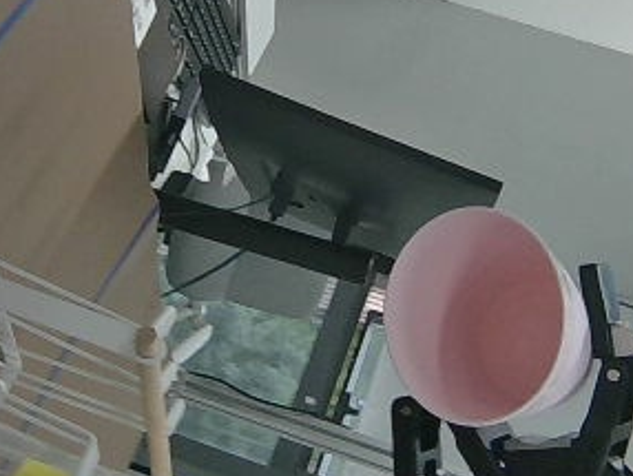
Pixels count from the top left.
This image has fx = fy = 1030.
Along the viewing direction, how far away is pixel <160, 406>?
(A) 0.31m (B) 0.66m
(B)
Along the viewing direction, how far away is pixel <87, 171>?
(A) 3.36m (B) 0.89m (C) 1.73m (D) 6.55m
(B)
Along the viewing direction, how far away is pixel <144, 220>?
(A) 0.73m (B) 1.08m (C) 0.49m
(B)
